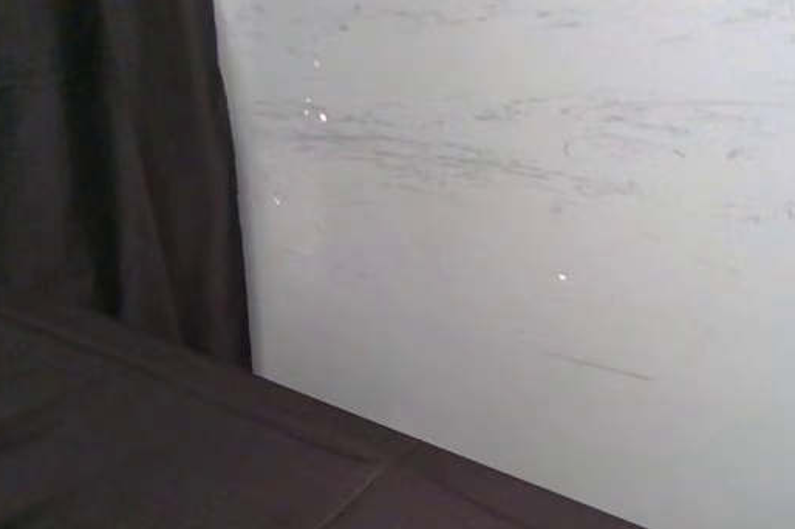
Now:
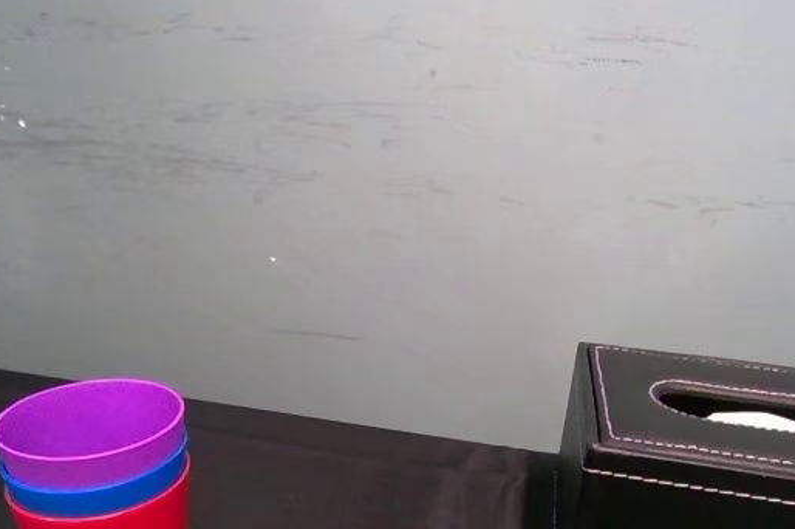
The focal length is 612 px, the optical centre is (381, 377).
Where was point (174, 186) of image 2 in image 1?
[464, 189]
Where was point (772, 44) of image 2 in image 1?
out of view
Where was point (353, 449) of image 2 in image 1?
out of view
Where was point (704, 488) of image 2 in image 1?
out of view
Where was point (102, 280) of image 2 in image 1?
[377, 278]
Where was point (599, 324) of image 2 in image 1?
out of view
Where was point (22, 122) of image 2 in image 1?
[323, 117]
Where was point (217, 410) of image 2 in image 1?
[503, 484]
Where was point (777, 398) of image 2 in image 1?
out of view
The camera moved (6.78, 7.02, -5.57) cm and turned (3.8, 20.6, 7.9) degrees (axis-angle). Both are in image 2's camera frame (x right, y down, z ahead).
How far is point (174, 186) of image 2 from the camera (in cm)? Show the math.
Match in image 1: (464, 189)
Lens distortion: small
Corrected for the turn = (464, 189) rotated by (-3.8, -20.6, -7.9) degrees = (218, 235)
Shift in y = 235 − 186 = 49 px
Pixels from centre = 235 − 377 = -142 px
Depth = (focal length × move down − pixels from centre × move ahead) ÷ shift = (612 × 7.02 − (-142) × (-5.57)) ÷ 49 = (4296.24 − 790.94) ÷ 49 = 3505.3 ÷ 49 = 71.5 cm
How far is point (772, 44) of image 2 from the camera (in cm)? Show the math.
Match in image 1: out of view, so can't triangulate
Depth by eye ≈ 53.8 cm
